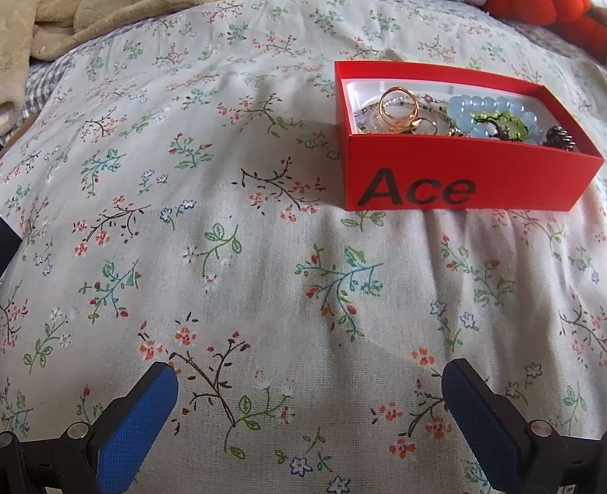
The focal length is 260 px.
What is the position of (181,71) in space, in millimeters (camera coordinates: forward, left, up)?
(321, 152, 220)

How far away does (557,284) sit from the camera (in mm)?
141

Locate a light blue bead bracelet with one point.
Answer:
(493, 112)

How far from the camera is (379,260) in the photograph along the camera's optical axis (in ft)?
0.534

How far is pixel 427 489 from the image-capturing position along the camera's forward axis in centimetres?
9.2

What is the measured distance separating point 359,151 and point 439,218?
7.0 cm

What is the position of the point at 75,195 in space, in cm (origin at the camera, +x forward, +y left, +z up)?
(19.8, 18.3, 4.5)

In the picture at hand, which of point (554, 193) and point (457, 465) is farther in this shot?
point (554, 193)

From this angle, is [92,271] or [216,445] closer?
[216,445]

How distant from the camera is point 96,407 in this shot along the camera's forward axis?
113mm

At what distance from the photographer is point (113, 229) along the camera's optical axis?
17.5cm

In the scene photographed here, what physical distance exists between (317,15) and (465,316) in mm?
421

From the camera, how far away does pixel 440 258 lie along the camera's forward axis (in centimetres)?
16.3

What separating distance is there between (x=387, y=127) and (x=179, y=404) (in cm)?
18.3

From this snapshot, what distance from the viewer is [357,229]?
6.87 inches

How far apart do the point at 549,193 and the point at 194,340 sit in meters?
0.233

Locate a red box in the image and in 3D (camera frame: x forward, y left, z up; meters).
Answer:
(459, 182), at (0.160, -0.088, 0.038)

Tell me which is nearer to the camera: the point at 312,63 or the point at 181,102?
the point at 181,102

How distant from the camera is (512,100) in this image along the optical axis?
0.547ft

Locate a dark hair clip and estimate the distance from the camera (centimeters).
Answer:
(560, 139), 14.4 centimeters
